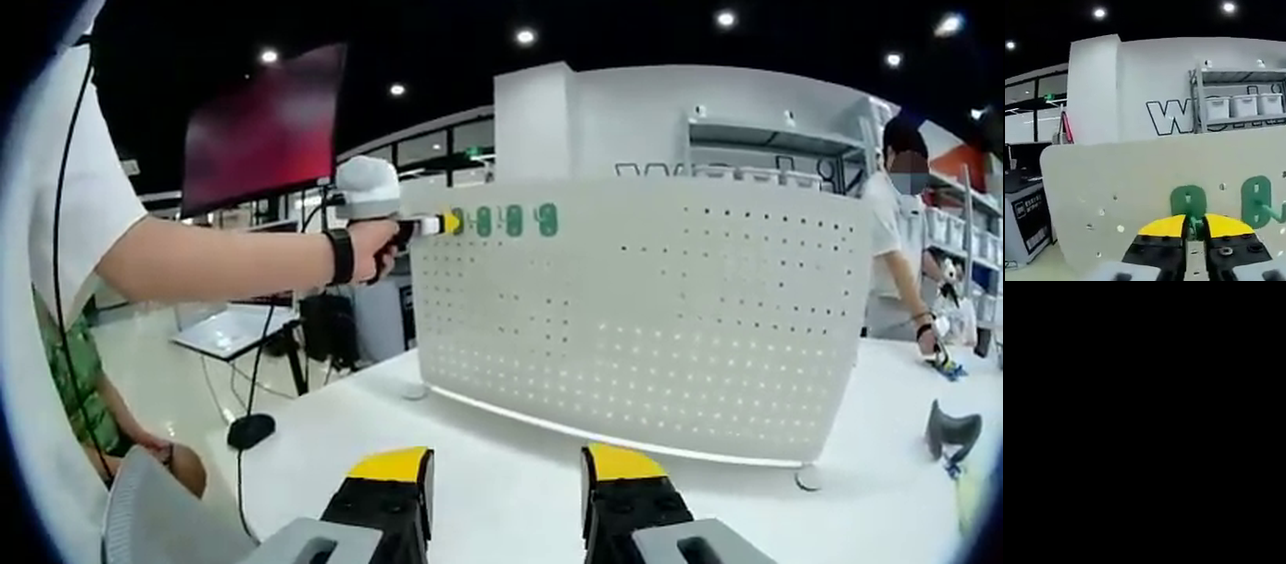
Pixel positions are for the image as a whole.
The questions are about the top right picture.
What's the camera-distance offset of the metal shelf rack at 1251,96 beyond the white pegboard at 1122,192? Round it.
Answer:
~68 in
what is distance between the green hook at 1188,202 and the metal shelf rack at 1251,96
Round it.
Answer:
~84 in
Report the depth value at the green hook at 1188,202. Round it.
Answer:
~5 in
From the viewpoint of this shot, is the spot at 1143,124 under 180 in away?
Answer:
yes
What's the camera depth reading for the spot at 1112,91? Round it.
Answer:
~92 in
